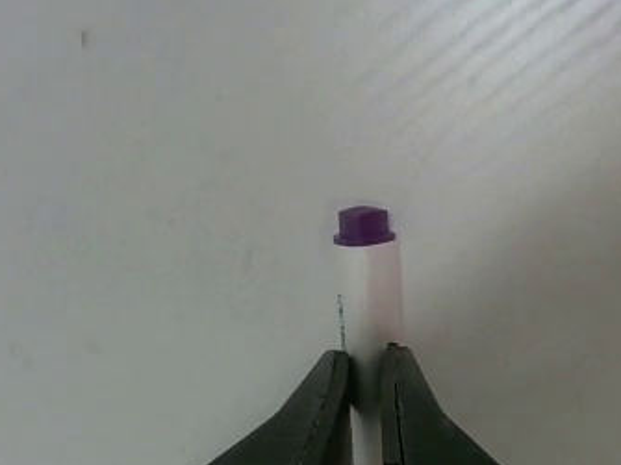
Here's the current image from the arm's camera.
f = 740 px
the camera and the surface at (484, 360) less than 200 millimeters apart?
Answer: yes
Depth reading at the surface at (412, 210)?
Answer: approximately 148 millimeters
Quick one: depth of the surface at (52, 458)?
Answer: approximately 186 millimeters
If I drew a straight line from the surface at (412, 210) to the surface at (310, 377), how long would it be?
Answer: approximately 43 millimeters
